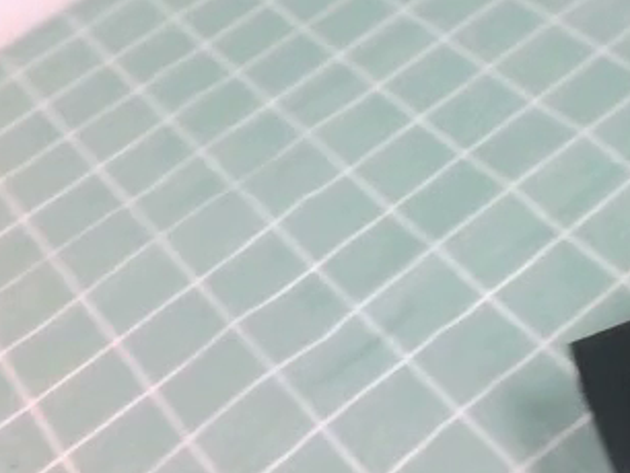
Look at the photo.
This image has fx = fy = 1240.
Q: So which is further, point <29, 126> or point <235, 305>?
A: point <29, 126>
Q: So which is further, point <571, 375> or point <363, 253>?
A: point <363, 253>
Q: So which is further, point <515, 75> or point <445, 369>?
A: point <515, 75>
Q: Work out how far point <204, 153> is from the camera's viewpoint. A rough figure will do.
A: roughly 684 mm
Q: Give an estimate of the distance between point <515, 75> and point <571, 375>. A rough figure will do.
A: roughly 186 mm
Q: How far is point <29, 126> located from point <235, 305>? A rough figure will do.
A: roughly 214 mm
